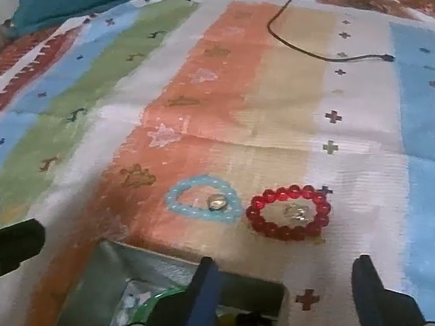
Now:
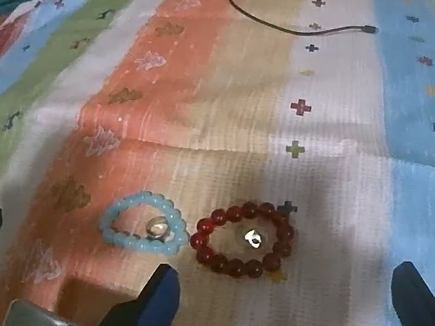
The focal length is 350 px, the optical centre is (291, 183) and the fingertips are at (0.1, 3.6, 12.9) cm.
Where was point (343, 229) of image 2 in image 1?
[370, 208]
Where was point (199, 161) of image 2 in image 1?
[252, 154]
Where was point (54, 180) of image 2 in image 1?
[121, 164]
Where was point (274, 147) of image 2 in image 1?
[313, 146]
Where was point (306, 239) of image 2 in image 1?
[340, 214]
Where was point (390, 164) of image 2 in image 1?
[407, 160]
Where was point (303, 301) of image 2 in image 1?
[339, 260]
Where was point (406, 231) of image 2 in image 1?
[420, 211]
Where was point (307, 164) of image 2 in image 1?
[340, 159]
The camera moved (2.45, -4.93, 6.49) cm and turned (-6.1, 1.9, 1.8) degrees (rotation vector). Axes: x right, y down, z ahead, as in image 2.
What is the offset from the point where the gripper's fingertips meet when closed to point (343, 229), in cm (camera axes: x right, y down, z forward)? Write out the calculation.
Same point in image 1: (370, 208)
Lens distortion: small
With the camera's turn undone = (370, 208) rotated by (6.1, -1.9, -1.8) degrees = (358, 168)
Disparity in y = 168 - 229 = -61 px
Pixels from centre = 168 - 183 = -15 px
Depth = (focal length * move down - pixels from centre * move ahead) / disparity = (350 * (-4.93) - (-15) * 6.49) / (-61) = (-1725.5 - (-97.35)) / (-61) = -1628.15 / (-61) = 26.7 cm
Right of the camera = (x - centre x) * depth / focal length = (343 - 291) * 26.7 / 350 = 4.0 cm
Down from the camera = (y - centre y) * depth / focal length = (229 - 183) * 26.7 / 350 = 3.5 cm
From the fingertips = (right, down, depth) - fingertips = (4.0, 3.5, 26.7) - (0.1, 3.6, 12.9) = (3.9, -0.1, 13.8) cm
Between the fingers? no
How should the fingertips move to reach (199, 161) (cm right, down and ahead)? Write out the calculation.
Same point in image 1: (252, 154)
Lens distortion: small
With the camera's turn undone = (252, 154) rotated by (6.1, -1.9, -1.8) degrees = (238, 117)
Disparity in y = 117 - 161 = -44 px
Pixels from centre = 117 - 183 = -66 px
Depth = (focal length * move down - pixels from centre * move ahead) / disparity = (350 * (-4.93) - (-66) * 6.49) / (-44) = (-1725.5 - (-428.34)) / (-44) = -1297.16 / (-44) = 29.5 cm
Right of the camera: about -7.9 cm
Down from the camera: about -1.9 cm
From the fingertips = (right, down, depth) - fingertips = (-7.9, -1.9, 29.5) - (0.1, 3.6, 12.9) = (-8.0, -5.5, 16.6) cm
Between the fingers? no
